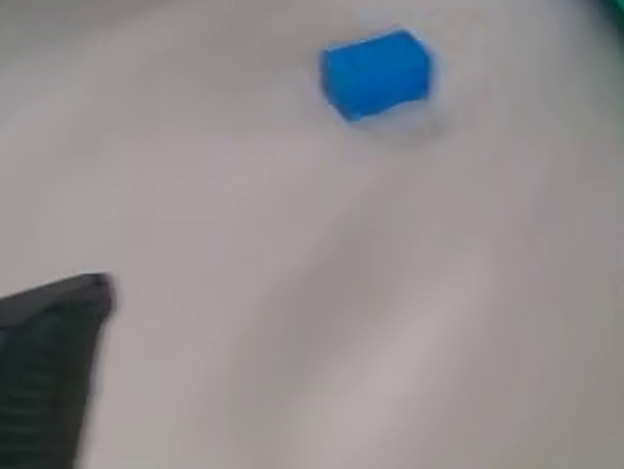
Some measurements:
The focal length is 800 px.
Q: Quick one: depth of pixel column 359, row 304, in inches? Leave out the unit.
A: 8.1
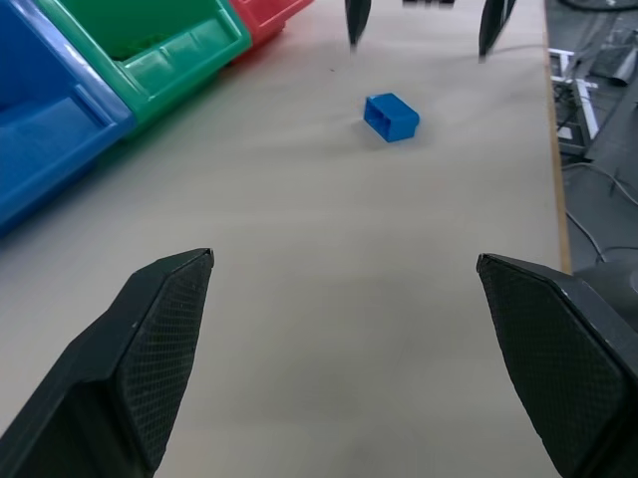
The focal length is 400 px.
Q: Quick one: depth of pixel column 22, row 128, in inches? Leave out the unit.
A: 6.2
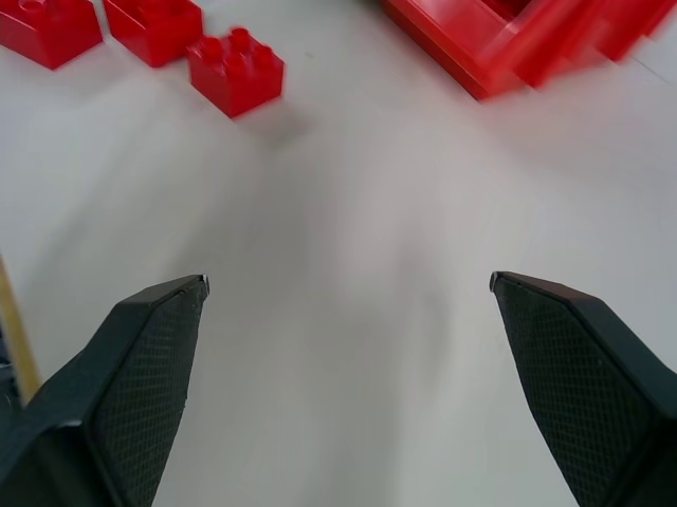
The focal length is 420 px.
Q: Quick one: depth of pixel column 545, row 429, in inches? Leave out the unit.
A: 3.1
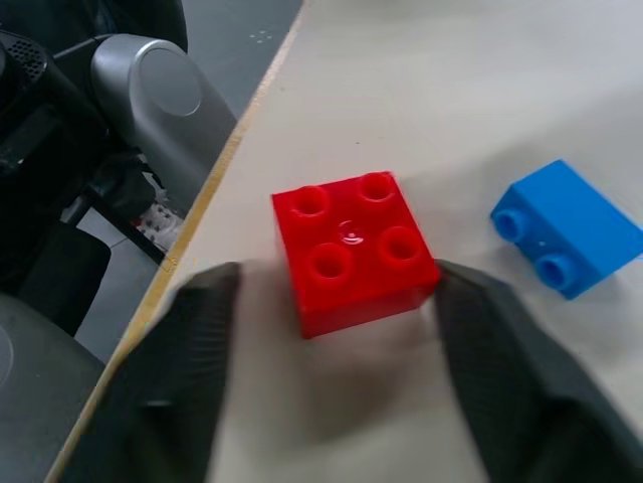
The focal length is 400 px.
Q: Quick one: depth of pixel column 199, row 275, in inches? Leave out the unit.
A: 3.6
